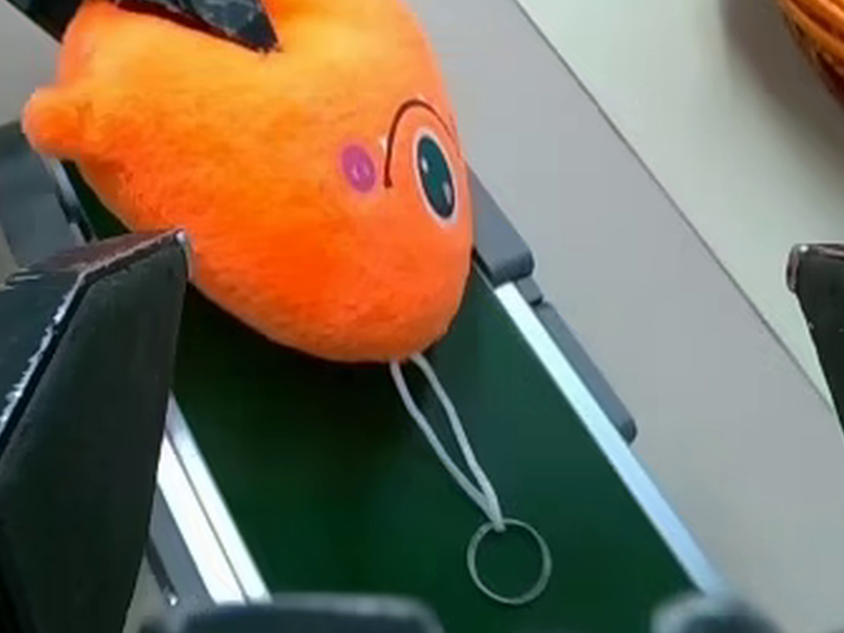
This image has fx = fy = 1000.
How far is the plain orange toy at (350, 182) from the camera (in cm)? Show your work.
Physical size ~ 8.0 cm
Endpoints: (164, 21), (464, 281)
Apparent size = sqrt((464 - 164)**2 + (281 - 21)**2) = 397 px
Distance = focal length * physical size / apparent size = 1000 * 8.0 / 397 = 20.2 cm
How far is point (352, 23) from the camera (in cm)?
20.8
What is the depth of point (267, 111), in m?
0.183
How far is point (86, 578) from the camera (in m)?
0.070
